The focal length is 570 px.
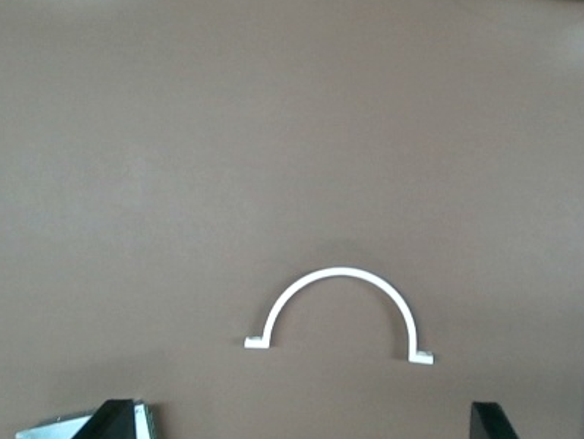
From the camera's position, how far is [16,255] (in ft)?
2.091

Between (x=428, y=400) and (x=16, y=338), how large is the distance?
44.8 centimetres

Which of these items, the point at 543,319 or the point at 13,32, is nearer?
the point at 543,319

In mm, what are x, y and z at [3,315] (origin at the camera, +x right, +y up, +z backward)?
(-308, -103, -633)

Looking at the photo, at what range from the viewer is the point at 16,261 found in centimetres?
63.7

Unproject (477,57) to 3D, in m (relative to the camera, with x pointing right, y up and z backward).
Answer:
(0.211, 0.184, -0.628)

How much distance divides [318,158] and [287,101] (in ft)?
0.238

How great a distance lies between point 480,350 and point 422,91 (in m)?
0.295

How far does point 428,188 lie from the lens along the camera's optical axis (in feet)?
2.036

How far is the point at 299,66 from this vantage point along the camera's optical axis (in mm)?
637

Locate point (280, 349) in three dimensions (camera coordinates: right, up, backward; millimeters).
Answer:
(-12, -140, -618)

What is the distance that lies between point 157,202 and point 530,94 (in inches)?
17.13

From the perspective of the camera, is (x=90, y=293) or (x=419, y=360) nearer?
(x=419, y=360)

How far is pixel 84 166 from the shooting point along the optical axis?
64.0 centimetres

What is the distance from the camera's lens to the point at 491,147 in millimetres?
620

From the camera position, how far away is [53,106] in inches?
25.44

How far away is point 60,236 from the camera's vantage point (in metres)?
0.637

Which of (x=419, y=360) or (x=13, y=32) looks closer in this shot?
(x=419, y=360)

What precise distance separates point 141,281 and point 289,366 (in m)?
0.185

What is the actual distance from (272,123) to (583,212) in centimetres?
36.2

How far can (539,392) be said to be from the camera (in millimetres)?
600
